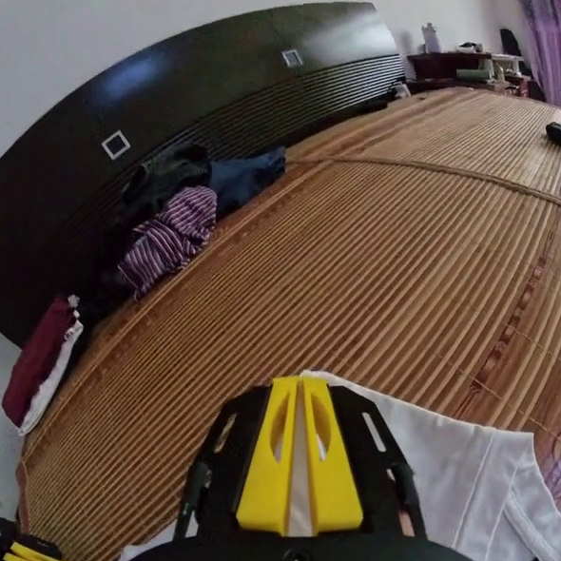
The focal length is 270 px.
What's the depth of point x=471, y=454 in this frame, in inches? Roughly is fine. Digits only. 6
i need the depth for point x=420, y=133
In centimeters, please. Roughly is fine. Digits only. 65
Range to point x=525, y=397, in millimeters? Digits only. 157
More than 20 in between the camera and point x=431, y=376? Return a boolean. false
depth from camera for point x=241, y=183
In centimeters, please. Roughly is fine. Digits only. 74
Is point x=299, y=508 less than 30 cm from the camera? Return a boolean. true
